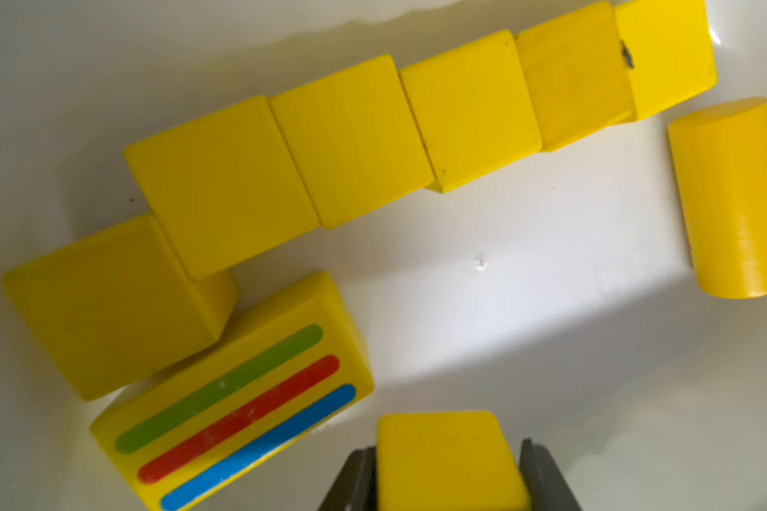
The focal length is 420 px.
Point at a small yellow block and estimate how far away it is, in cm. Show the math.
Location: (346, 119)
Endpoints: (297, 164), (413, 118)
Size in pixels = sqrt((413 - 297)**2 + (164 - 118)**2) = 125 px
Actual size ~ 2.9 cm
Distance = focal length * actual size / size in pixels = 420 * 2.9 / 125 = 9.7 cm
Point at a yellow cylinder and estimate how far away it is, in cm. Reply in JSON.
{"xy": [723, 143], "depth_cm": 13.6}
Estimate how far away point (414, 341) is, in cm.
14.0
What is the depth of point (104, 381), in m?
0.091
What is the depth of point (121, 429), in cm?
9.4
